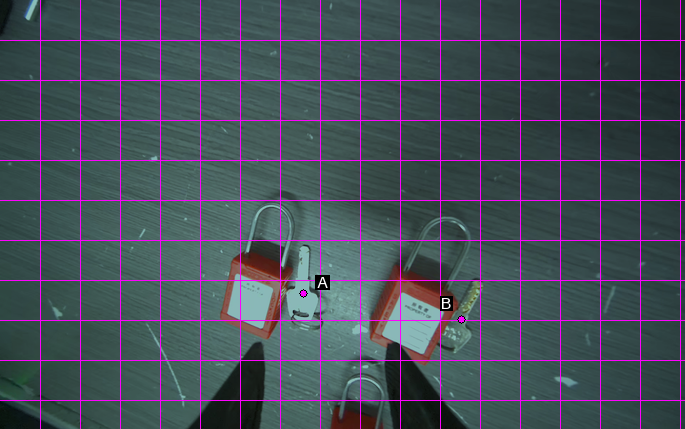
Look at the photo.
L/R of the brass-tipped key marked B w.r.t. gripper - Right.
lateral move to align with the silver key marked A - Left: 0.016 metres.
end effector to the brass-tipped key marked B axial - 0.052 metres.
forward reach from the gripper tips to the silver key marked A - 0.073 metres.
